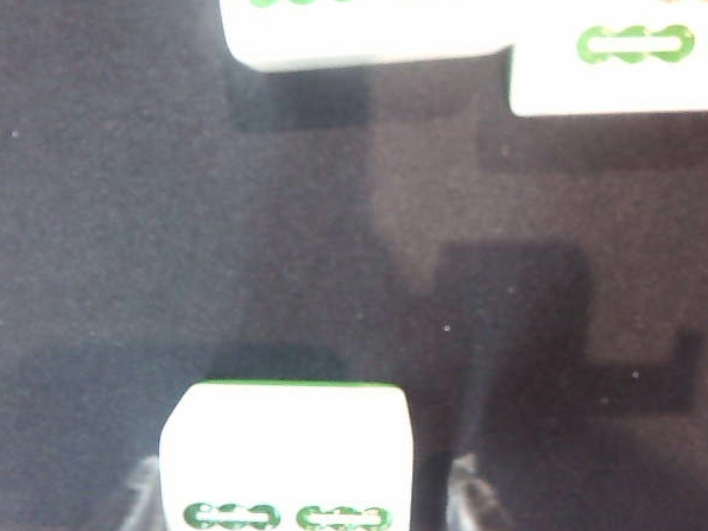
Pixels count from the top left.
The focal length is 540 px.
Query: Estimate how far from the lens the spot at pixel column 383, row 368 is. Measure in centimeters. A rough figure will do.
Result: ~12 centimeters
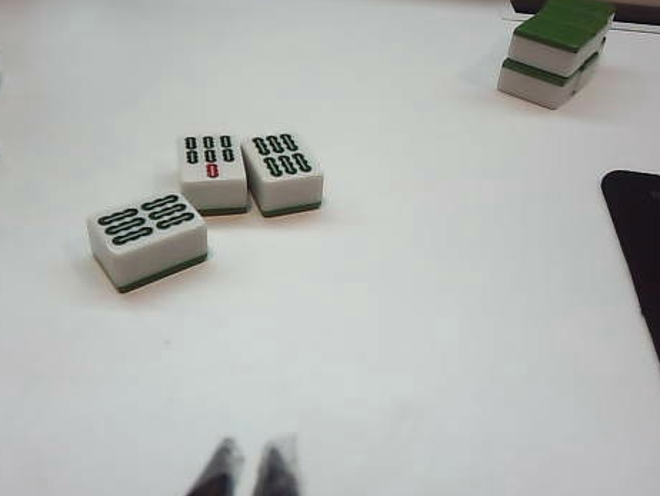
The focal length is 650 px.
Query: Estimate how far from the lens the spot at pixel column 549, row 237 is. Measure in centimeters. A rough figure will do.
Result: ~34 centimeters
